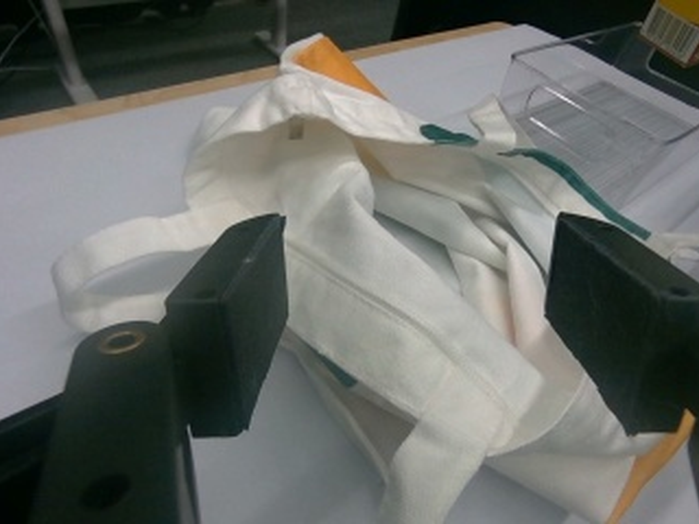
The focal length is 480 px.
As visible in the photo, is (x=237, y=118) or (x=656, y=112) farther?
(x=656, y=112)

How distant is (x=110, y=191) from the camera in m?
0.353

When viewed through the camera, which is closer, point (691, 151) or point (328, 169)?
point (328, 169)

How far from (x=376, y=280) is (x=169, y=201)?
0.739 ft

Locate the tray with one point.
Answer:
(625, 121)

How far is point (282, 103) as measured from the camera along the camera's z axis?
250 mm

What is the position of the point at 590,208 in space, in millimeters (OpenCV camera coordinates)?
(178, -39, 335)

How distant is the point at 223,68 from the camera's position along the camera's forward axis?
185.8cm

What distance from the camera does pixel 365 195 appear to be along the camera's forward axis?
9.29 inches

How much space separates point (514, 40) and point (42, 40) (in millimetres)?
1762

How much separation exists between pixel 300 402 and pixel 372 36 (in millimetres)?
2287

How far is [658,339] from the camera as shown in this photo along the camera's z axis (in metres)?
0.074

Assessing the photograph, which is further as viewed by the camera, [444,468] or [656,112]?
[656,112]

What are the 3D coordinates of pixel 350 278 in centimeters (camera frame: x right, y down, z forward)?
(0.1, 0.7, 19.0)

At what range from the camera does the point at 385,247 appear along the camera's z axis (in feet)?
0.618

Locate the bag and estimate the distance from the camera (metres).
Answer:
[407, 219], 0.340 metres

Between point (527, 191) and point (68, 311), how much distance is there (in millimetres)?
300

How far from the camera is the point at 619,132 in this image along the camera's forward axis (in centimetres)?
37.2

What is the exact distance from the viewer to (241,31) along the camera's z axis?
2095 millimetres
